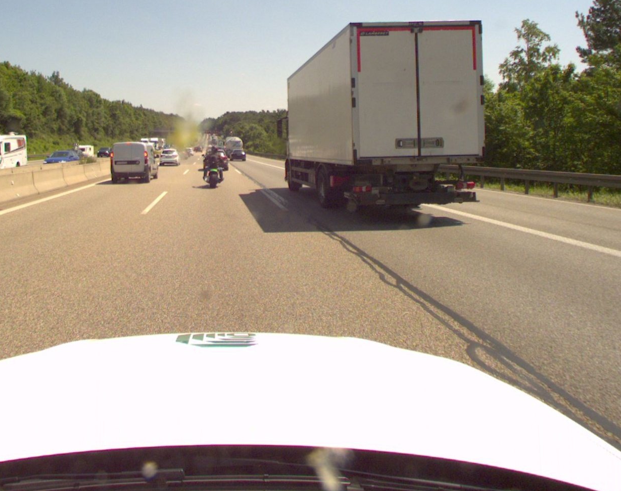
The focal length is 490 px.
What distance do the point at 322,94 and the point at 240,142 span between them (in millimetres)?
66152

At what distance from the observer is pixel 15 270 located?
590 cm

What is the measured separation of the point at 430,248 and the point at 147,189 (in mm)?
13044

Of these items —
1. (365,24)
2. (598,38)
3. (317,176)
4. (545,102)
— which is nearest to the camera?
(365,24)

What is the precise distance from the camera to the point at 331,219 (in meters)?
10.9

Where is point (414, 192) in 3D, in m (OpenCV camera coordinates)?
(1.99, -1.11, 10.50)

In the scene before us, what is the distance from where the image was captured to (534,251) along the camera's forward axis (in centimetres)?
795

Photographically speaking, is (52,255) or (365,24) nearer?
(52,255)

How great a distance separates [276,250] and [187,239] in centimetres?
167

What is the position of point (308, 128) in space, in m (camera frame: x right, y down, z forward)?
(-0.09, -3.19, 13.57)

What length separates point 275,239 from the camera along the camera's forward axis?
27.6 feet

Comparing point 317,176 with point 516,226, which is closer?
point 516,226

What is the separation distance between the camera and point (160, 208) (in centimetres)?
1234

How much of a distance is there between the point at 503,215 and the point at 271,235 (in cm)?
555

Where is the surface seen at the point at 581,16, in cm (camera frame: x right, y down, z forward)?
(1357, -1164, 2661)

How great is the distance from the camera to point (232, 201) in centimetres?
1436

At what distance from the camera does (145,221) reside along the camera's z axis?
10158 millimetres

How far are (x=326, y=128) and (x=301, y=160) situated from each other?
121 inches

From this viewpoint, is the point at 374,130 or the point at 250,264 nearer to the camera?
the point at 250,264

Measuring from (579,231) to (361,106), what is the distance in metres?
4.25

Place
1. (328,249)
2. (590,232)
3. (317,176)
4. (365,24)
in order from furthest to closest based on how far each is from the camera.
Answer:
(317,176) → (590,232) → (365,24) → (328,249)

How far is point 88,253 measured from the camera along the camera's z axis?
6.96m

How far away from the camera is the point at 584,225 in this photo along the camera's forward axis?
10.3m
